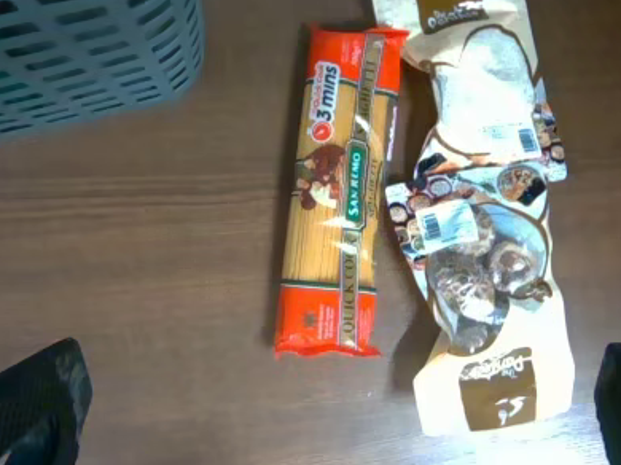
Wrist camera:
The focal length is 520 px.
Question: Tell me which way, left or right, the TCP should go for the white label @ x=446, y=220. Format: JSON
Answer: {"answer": "right"}

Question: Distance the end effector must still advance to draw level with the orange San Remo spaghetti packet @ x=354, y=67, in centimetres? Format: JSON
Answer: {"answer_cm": 39.6}

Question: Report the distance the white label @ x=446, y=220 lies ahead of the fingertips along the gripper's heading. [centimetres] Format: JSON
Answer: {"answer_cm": 33.7}

